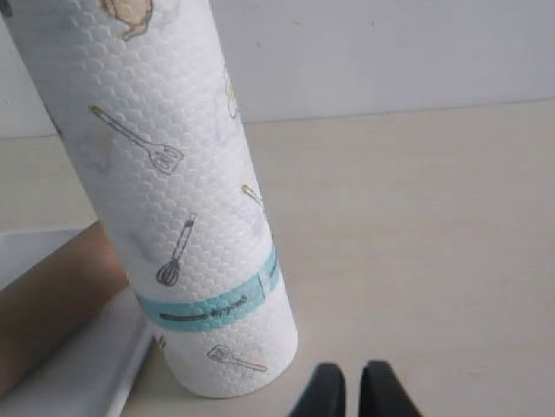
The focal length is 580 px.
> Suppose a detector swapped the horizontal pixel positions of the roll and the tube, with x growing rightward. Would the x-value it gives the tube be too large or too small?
Too large
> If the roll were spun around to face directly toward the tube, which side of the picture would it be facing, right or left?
Left
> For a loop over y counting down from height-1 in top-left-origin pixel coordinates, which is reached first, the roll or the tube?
The tube
